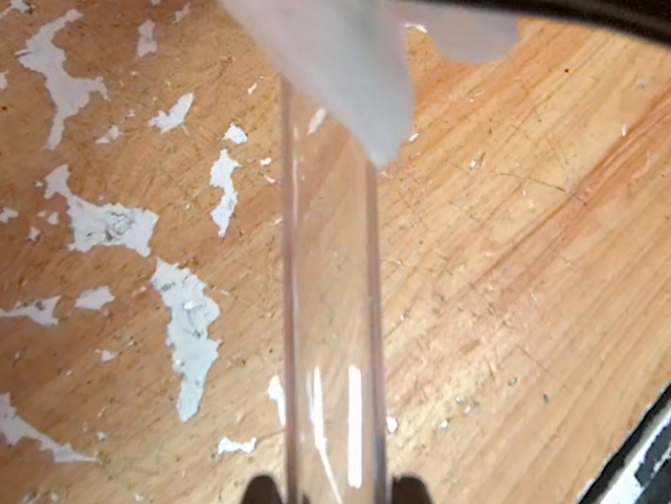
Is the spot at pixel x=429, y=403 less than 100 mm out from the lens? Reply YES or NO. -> NO
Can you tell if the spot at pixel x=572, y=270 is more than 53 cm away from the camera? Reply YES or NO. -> NO
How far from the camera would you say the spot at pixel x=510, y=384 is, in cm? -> 22.9 cm
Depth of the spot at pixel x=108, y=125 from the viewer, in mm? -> 192 mm
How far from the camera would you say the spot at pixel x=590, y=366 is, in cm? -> 23.9 cm
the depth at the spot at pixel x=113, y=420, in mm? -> 189 mm
